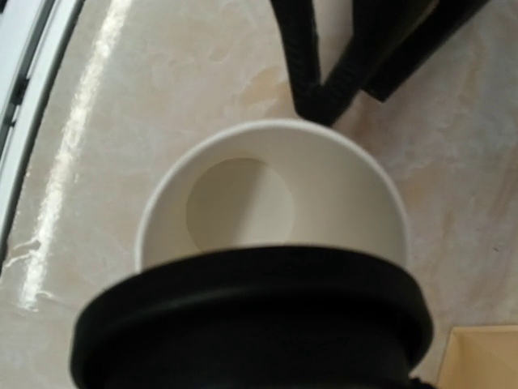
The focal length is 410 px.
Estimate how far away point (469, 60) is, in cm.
24.4
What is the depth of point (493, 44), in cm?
24.6
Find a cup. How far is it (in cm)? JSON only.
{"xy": [279, 181], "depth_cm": 23.3}
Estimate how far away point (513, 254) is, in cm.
26.4
